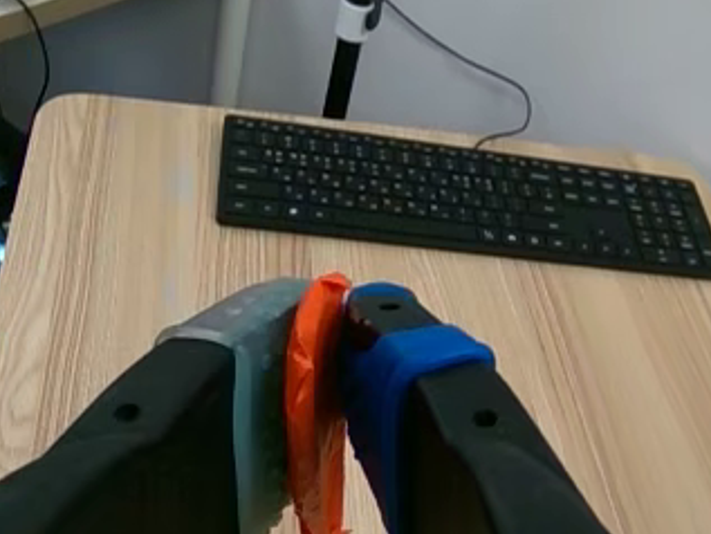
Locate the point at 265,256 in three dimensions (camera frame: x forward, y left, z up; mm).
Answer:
(624, 62, 7)

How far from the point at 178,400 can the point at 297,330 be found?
0.03 metres

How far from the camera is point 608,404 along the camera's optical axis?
0.58 m

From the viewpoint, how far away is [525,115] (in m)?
0.90

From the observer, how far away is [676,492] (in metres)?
0.54

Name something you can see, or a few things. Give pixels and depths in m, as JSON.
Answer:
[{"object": "black keyboard", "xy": [472, 191], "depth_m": 0.701}, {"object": "thin orange-red strap", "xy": [317, 438], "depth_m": 0.118}]

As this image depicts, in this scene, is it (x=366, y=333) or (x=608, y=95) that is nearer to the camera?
(x=366, y=333)

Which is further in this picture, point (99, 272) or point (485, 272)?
point (485, 272)

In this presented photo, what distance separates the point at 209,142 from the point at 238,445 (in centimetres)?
61.8

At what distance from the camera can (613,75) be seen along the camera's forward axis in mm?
823

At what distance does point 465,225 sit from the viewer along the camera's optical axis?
2.207ft

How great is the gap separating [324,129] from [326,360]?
1.989ft

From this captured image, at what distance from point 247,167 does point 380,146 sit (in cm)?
11.3

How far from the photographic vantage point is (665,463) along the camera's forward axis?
1.825ft

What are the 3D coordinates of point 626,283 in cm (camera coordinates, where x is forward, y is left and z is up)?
(67.7, -21.3, -1.3)

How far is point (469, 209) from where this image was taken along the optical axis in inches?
27.00

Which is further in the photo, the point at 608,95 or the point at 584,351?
the point at 608,95

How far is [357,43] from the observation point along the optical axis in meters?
0.76
